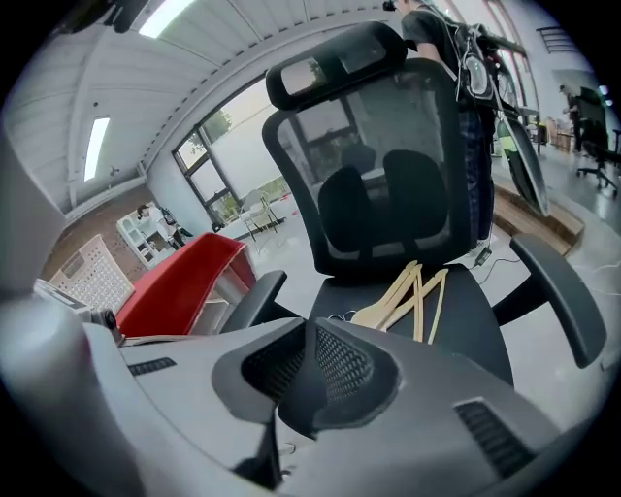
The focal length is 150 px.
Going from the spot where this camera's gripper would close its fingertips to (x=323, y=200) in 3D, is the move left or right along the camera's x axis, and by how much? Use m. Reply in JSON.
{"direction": "right", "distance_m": 0.045}

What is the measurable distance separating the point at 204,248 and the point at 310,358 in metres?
0.400

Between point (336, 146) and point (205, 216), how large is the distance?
12.604 ft

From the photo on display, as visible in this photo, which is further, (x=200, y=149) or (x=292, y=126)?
(x=200, y=149)

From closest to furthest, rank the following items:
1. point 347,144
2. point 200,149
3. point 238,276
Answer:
point 347,144 → point 238,276 → point 200,149

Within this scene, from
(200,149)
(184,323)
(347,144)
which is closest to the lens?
(184,323)

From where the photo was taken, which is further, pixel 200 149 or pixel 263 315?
pixel 200 149

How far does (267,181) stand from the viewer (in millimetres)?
2703

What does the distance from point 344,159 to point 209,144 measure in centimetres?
345.3

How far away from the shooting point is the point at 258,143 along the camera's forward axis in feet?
7.409

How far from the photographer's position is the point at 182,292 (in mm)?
257

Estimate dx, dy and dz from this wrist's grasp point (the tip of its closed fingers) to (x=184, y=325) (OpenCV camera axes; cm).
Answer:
(-26.4, 11.3, 13.0)

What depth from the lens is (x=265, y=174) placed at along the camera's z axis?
8.588 ft

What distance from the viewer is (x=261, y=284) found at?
0.360 metres

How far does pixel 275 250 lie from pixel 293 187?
1.746 metres

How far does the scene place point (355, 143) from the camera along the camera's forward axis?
0.948 feet

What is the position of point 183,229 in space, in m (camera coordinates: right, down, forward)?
(-2.698, -0.423, 2.546)

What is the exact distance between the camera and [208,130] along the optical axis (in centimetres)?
206.7

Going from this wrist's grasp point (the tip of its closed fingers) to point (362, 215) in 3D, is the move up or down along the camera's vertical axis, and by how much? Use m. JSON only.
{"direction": "up", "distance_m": 0.142}

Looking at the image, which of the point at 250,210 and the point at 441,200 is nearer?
the point at 441,200

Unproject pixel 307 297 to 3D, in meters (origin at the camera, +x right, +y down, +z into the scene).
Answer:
(-0.021, 0.411, 1.203)

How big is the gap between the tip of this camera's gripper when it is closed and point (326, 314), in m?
0.354

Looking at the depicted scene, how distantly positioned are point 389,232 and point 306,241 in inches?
61.74

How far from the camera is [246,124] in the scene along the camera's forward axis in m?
2.051

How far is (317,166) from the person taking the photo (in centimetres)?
34.9

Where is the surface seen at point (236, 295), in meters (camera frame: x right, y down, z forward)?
(-0.236, 0.150, 0.430)

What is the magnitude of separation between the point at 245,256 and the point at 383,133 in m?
0.509
